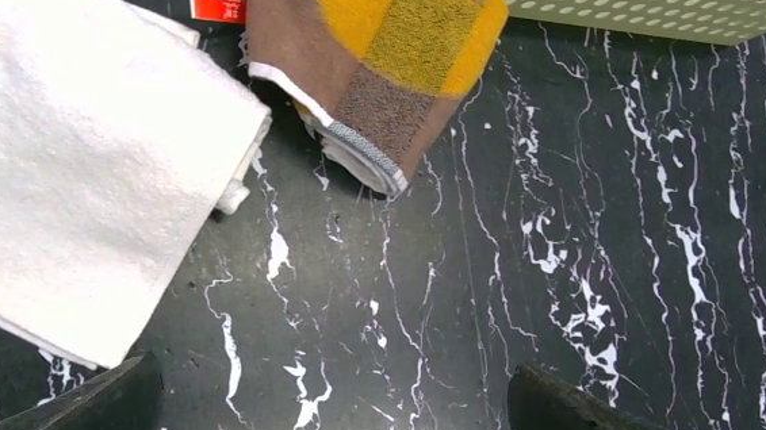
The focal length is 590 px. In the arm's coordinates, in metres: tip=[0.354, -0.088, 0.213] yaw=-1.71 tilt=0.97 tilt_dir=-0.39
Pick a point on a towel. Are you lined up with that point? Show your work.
Towel: at (48, 152)
Where the gripper would land if lowered straight down: (223, 341)
Gap right in the image ≈ -0.090 m
Gap up in the image ≈ 0.093 m
Image right, in the arm's axes = (cos(yaw), sin(yaw)) = (cos(-1.71), sin(-1.71)) = (-0.139, -0.990)
Image up, in the arm's axes = (-sin(yaw), cos(yaw)) = (0.990, -0.139)
Move = gap right × image right + gap up × image up = -0.090 × (-0.139, -0.990) + 0.093 × (0.990, -0.139) = (0.105, 0.076) m
Target = tip + move = (0.354, -0.088) + (0.105, 0.076) = (0.459, -0.012) m
Length of the move = √(0.105² + 0.076²) = 0.130 m
Lined up (within 0.02 m)? 0.130 ≥ 0.02, so no
